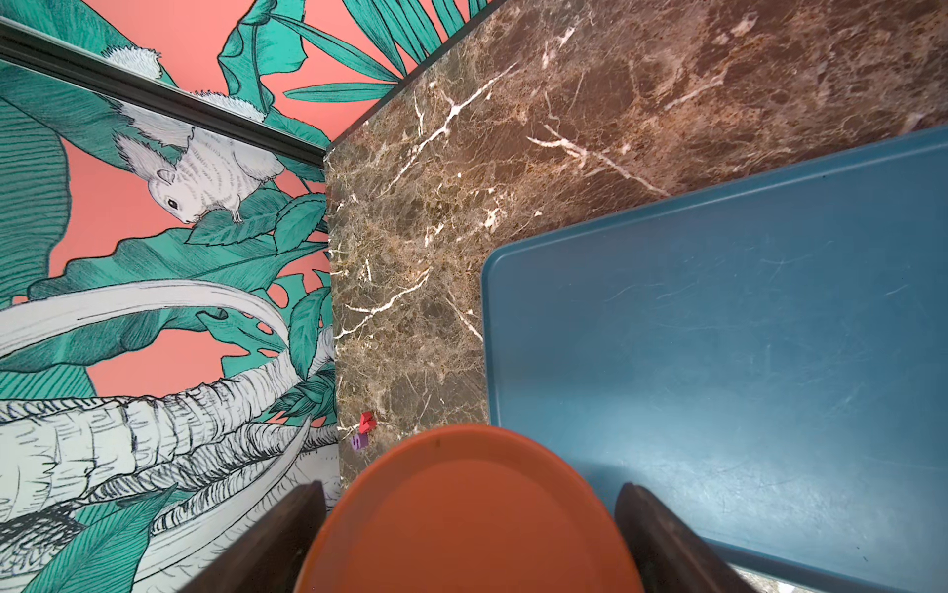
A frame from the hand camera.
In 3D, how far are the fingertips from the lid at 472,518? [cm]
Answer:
1.9 centimeters
